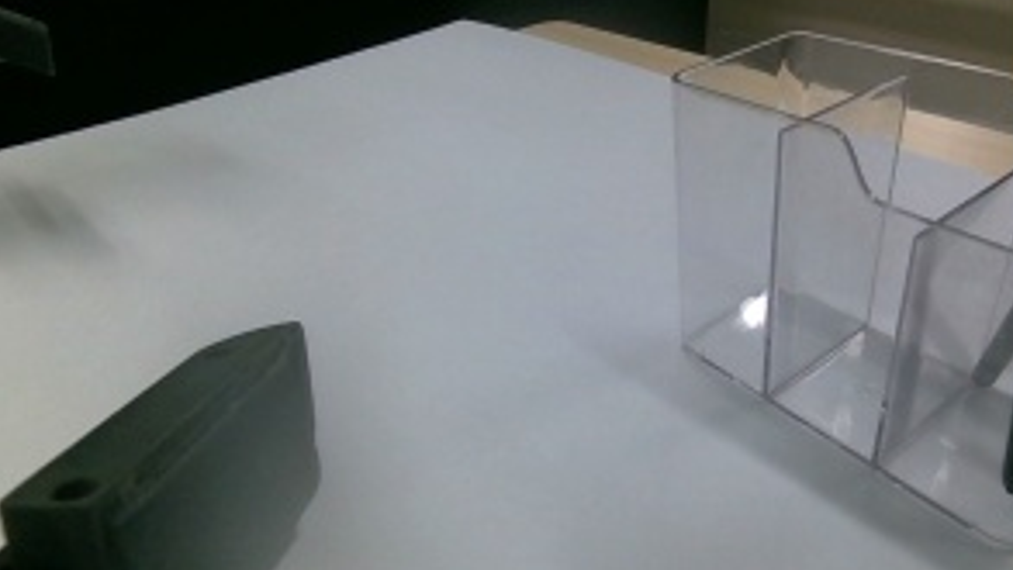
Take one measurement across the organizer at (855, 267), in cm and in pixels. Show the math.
Physical size ≈ 11.5 cm
Edge pixels: (884, 470), (969, 68)
Size in pixels = sqrt((969 - 884)^2 + (470 - 68)^2) = 411 px
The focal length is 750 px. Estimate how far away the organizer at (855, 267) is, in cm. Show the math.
Depth = focal length * physical size / size in pixels = 750 * 11.5 / 411 = 21.0 cm
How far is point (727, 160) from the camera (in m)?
0.21
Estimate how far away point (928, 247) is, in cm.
17.2
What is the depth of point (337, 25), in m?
1.01
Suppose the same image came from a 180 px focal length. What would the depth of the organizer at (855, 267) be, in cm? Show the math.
Depth = focal length * physical size / size in pixels = 180 * 11.5 / 411 = 5.0 cm
